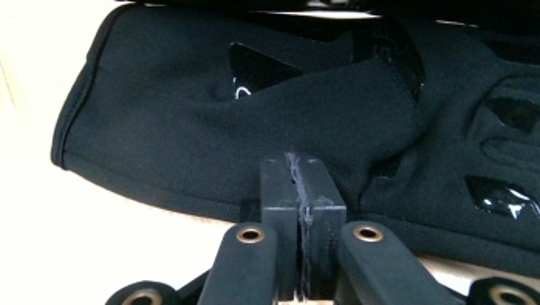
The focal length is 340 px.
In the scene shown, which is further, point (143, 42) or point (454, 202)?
point (143, 42)

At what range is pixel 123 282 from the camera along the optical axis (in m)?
0.108

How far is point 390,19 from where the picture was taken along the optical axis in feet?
0.506

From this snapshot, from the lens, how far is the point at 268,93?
12.4 cm

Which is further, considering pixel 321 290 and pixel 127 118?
pixel 127 118

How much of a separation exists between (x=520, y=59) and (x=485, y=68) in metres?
0.018

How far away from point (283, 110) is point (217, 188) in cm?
3.7

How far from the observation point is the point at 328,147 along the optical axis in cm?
11.1

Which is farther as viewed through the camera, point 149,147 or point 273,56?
point 273,56

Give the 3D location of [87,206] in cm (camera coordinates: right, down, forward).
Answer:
(-6.8, 2.0, 12.2)

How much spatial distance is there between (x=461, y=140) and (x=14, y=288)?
16.0 centimetres

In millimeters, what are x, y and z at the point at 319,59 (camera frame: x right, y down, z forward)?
(21, -39, 142)

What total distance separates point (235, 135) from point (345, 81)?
0.048m

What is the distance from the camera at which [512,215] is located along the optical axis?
0.098 meters

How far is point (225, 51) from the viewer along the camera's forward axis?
5.71 inches

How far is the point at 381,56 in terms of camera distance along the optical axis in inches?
5.53

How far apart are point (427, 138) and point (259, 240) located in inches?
3.15

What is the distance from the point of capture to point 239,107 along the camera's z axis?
12.2 centimetres

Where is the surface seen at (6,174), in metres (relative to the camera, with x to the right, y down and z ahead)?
(-0.107, 0.009, 0.133)

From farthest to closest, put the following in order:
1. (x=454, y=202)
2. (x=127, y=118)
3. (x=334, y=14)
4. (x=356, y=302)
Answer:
(x=334, y=14) > (x=127, y=118) > (x=454, y=202) > (x=356, y=302)

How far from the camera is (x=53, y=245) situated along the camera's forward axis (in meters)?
0.116

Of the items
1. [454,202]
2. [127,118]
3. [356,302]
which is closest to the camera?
[356,302]

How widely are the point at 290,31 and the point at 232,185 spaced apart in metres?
0.083
